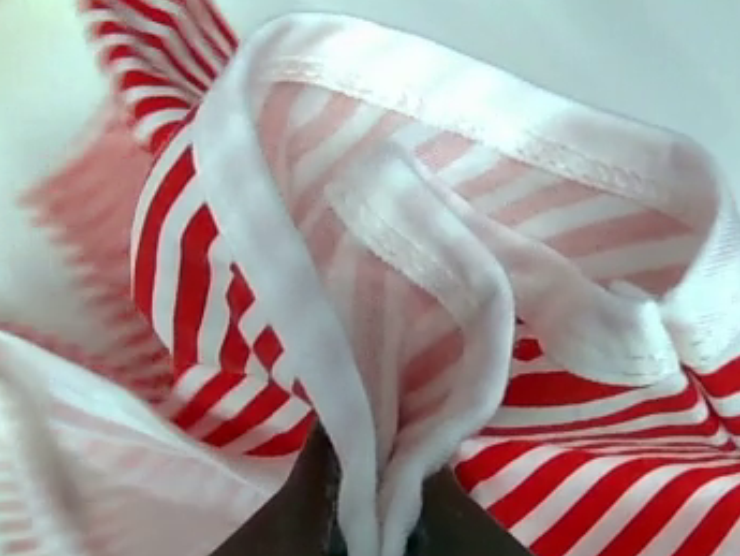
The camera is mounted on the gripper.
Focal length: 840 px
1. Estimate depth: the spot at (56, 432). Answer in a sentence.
The camera's distance to the spot at (56, 432) comes out to 29.9 cm.
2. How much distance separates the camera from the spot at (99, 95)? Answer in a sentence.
From the lens, the spot at (99, 95) is about 34.1 cm away.
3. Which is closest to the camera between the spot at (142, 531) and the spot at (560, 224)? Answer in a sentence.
Of the two, the spot at (142, 531) and the spot at (560, 224), the one nearest the camera is the spot at (560, 224).
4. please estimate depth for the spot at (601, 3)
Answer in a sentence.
In camera coordinates, the spot at (601, 3) has a depth of 34.0 cm.
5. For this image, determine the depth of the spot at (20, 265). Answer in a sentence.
The spot at (20, 265) lies at roughly 33.1 cm from the camera.
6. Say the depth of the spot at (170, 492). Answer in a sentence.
The spot at (170, 492) appears at a camera distance of 27.8 cm.
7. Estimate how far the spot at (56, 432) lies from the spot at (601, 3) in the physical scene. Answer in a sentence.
From the spot at (601, 3) to the spot at (56, 432) it is 26.7 cm.
